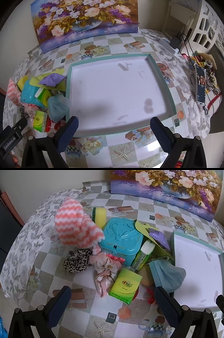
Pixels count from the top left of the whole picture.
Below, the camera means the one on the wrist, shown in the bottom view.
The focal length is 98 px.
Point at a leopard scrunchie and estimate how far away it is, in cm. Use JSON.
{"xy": [77, 262], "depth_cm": 22.6}
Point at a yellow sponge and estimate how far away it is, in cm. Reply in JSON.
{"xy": [99, 215], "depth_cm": 18.6}
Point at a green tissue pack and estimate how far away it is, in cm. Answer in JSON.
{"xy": [125, 286], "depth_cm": 18.3}
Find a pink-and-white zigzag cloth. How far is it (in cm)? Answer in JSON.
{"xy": [76, 226], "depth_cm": 17.5}
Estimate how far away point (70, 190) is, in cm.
48.5
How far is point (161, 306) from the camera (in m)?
0.081
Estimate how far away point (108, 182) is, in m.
0.388
